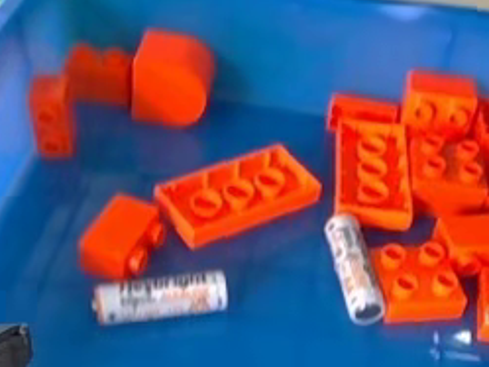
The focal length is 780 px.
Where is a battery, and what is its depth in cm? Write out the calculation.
Location: (183, 295)
Edge pixels: (93, 306), (227, 290)
Size in the image = √((227 − 93)² + (306 − 290)²) = 135 px
Physical size ≈ 4.6 cm
Distance = focal length × physical size / size in the image = 780 × 4.6 / 135 = 26.6 cm
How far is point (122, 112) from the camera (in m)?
0.348
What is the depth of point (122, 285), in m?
0.267
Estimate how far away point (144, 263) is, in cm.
27.9
